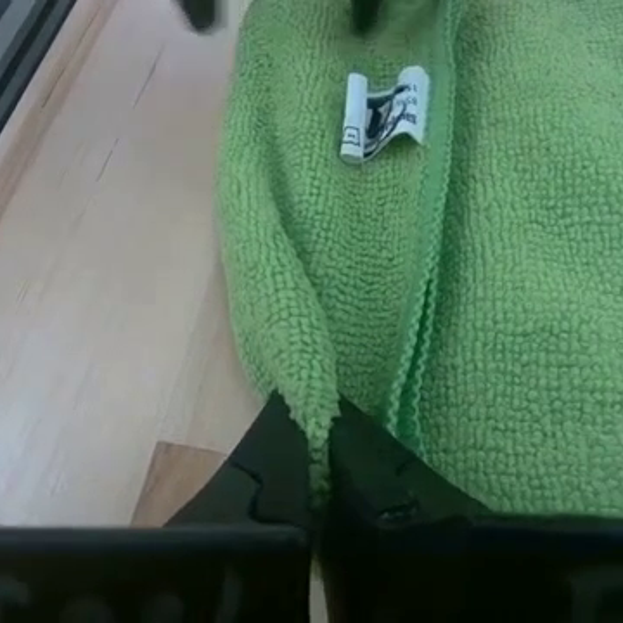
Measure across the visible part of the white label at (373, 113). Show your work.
Actual span ≈ 2.0 cm
Edge pixels: (344, 110), (425, 119)
Apparent span = sqrt((425 - 344)^2 + (119 - 110)^2) = 81 px
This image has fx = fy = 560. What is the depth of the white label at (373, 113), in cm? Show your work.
Distance from the camera = focal length * actual span / apparent span = 560 * 2.0 / 81 = 13.8 cm
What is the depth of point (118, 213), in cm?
16.5
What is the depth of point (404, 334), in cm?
11.0
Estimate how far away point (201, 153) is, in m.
0.168
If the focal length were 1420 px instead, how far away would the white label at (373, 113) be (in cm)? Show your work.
Distance from the camera = focal length * actual span / apparent span = 1420 * 2.0 / 81 = 35.1 cm
